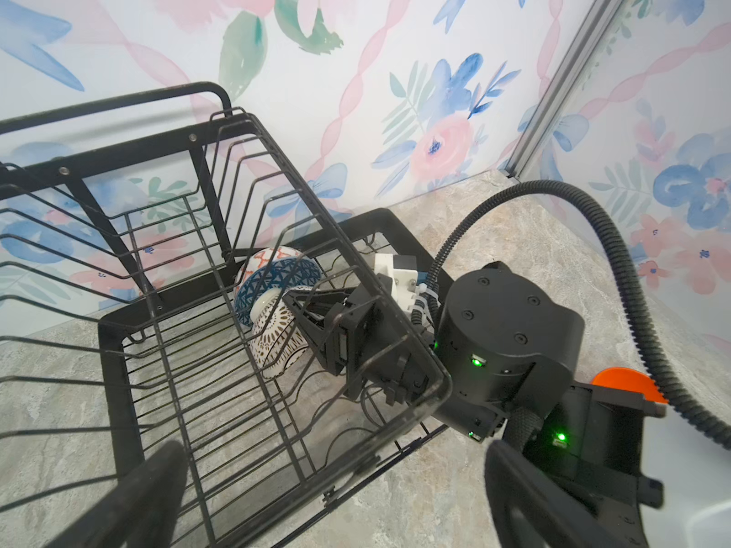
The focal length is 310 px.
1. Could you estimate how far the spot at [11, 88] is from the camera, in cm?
23.2 cm
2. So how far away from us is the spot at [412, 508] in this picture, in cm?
32.8 cm
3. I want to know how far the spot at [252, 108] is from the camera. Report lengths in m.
0.354 m
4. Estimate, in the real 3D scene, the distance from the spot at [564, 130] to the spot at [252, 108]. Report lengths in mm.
610 mm
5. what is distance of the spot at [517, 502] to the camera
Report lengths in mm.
81 mm
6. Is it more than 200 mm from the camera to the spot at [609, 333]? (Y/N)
Y
